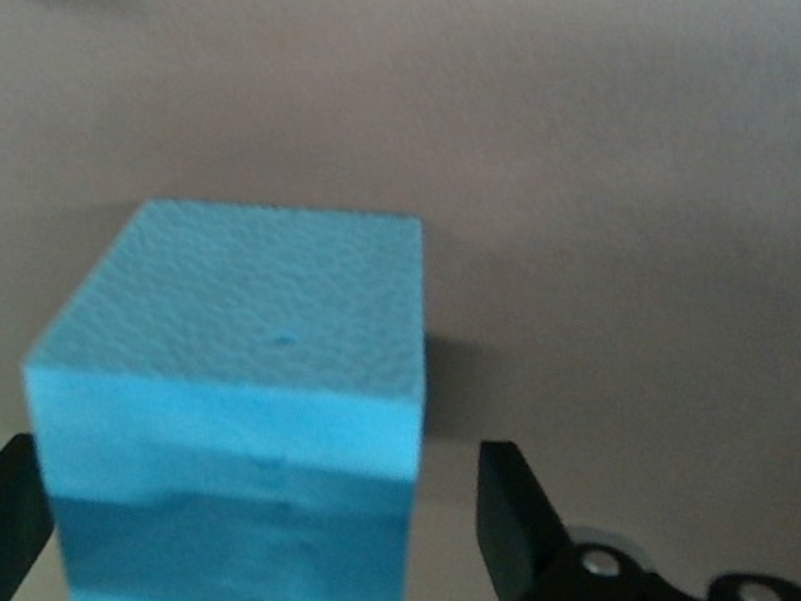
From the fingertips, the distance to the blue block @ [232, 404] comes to 7.3 centimetres.
